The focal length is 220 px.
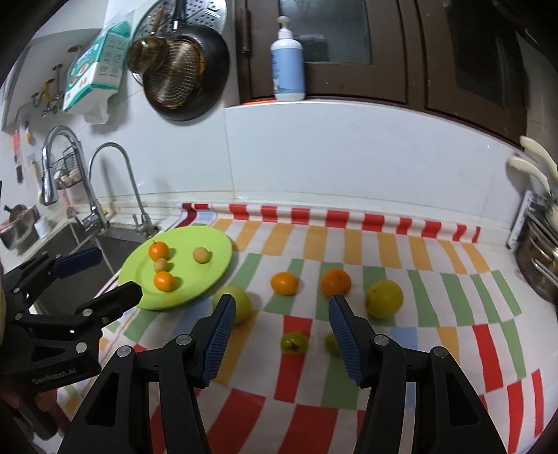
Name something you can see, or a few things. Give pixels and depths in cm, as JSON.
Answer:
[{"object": "lime-green plate", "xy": [216, 244], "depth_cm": 37.8}, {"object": "big green apple", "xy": [241, 304], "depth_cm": 24.3}, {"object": "yellow-green apple", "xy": [383, 299], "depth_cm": 22.6}]

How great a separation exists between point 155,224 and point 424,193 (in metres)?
0.647

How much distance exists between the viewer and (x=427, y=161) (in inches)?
12.85

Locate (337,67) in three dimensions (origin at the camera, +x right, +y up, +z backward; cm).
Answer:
(11.2, 35.2, -32.4)

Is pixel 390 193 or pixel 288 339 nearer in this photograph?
pixel 288 339

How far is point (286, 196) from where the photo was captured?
44.6cm

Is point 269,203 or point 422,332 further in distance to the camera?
point 269,203

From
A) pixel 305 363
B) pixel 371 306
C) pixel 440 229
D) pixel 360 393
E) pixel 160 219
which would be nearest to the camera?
pixel 360 393

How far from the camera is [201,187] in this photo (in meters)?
0.483

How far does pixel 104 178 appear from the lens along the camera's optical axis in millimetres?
546

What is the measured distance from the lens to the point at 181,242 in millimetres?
403

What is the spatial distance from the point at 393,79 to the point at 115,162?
2.582 ft

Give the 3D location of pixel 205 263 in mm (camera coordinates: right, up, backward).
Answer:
(-130, -40, -350)

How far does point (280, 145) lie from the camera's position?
38.8 centimetres

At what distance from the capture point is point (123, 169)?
1.661ft

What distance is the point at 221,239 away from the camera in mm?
385

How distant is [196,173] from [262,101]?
0.226 meters

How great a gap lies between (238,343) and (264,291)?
0.296 feet
